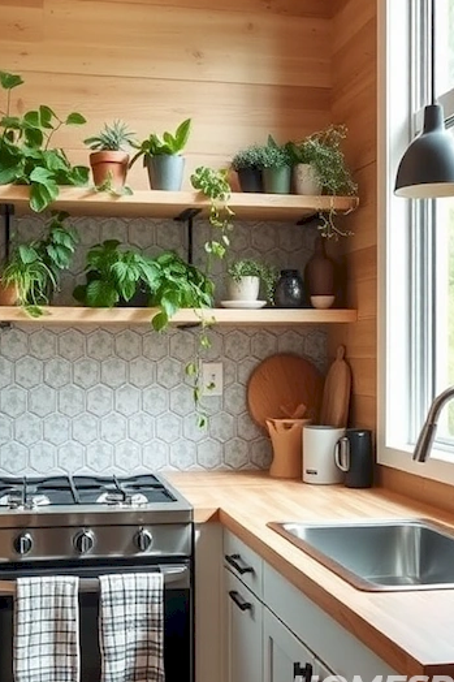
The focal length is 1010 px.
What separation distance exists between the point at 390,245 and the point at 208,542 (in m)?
1.03

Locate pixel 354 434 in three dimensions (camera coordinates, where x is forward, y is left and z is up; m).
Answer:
(3.12, -0.39, -0.29)

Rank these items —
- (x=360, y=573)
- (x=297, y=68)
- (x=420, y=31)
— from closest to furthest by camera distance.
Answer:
1. (x=360, y=573)
2. (x=420, y=31)
3. (x=297, y=68)

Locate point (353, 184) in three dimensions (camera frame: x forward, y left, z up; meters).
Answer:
(3.31, -0.41, 0.51)

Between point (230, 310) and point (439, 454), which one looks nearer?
point (439, 454)

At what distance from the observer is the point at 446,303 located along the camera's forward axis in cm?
292

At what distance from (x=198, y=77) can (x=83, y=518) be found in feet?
5.31

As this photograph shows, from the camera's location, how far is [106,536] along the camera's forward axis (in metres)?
2.73

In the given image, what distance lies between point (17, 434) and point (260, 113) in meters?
1.38

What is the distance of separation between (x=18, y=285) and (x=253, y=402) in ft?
3.04

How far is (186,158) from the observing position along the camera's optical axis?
3472mm

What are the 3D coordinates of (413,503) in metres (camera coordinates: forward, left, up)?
(2.79, -0.52, -0.45)

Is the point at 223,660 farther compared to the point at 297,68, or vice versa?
the point at 297,68

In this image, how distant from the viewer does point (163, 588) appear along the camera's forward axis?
272 centimetres

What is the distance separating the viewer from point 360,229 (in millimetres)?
3319

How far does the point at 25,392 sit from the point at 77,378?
18 centimetres

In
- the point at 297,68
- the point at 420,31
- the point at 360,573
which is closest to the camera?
the point at 360,573

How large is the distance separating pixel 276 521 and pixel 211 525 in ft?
1.16

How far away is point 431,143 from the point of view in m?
2.16

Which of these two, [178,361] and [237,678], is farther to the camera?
[178,361]

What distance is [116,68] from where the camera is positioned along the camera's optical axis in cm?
346

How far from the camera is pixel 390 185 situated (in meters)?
3.06

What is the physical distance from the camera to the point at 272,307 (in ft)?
11.2
